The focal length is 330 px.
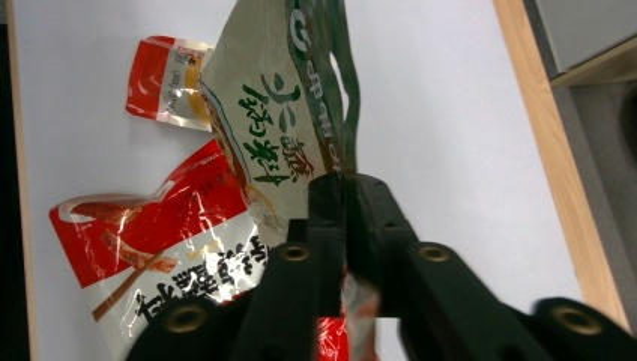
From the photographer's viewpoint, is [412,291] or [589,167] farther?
[589,167]

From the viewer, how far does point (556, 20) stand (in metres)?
1.248

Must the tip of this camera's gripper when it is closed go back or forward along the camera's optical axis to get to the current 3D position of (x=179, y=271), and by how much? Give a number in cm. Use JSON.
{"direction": "forward", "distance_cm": 12.1}

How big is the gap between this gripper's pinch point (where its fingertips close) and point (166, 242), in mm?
166

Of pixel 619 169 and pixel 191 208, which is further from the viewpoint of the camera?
pixel 619 169

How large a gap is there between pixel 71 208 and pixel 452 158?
0.335 metres

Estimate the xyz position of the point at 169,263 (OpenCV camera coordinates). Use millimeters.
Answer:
(-105, 59, 230)

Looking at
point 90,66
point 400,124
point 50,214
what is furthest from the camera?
point 400,124

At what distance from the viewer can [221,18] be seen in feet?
0.972

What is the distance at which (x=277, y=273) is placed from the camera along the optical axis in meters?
0.062

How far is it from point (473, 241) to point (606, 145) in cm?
148.8

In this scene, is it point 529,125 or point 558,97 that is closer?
point 529,125

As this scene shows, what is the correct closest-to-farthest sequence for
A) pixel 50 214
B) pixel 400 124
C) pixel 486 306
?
pixel 486 306
pixel 50 214
pixel 400 124

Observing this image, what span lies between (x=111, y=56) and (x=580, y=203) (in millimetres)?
544

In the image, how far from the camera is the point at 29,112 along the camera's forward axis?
0.234m

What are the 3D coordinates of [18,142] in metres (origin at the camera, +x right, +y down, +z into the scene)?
(-0.211, -0.028, 0.229)

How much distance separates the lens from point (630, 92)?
4.853 feet

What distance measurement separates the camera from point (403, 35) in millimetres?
359

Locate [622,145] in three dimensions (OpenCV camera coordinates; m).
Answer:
(1.311, -0.155, 1.388)

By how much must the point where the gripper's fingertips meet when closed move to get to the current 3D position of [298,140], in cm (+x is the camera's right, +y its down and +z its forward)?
(-1.6, -2.3, 0.4)

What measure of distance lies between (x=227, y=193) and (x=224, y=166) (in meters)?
0.021

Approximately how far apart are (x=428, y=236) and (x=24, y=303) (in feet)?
1.060

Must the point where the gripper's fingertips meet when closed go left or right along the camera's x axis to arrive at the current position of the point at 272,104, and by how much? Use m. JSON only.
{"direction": "left", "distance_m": 0.025}

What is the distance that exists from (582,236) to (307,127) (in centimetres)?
45.6

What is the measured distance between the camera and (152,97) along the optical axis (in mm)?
237

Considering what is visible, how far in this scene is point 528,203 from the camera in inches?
14.30

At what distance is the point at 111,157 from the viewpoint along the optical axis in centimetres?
24.5
